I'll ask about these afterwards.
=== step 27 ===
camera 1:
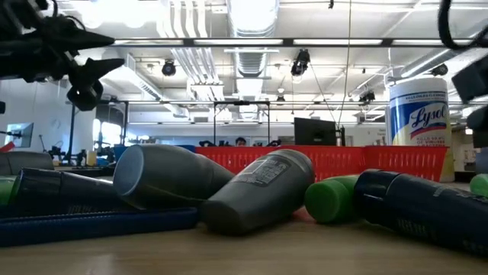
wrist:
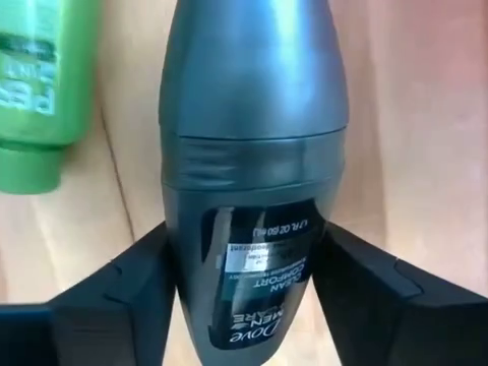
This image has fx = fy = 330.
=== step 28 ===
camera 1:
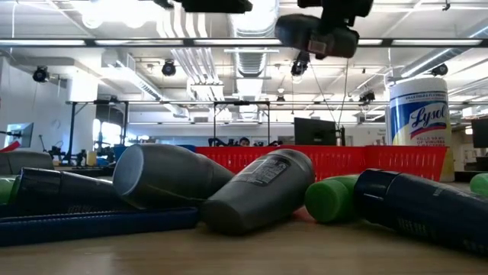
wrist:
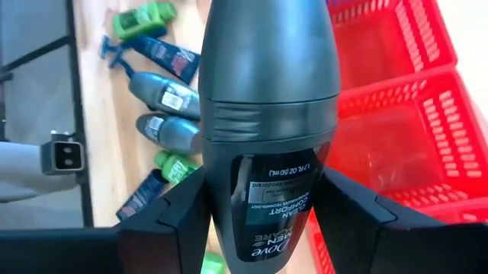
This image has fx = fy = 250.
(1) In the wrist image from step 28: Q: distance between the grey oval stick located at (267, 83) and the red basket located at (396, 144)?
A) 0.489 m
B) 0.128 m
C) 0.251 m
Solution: C
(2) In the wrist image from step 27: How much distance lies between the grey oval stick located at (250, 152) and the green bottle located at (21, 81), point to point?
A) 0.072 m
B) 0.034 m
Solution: A
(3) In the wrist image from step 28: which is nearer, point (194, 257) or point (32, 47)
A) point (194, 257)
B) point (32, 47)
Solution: A
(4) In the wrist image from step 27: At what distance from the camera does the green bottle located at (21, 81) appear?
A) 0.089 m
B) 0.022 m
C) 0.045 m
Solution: A
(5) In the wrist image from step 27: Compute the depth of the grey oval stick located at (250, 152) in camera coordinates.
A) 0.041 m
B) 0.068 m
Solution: B
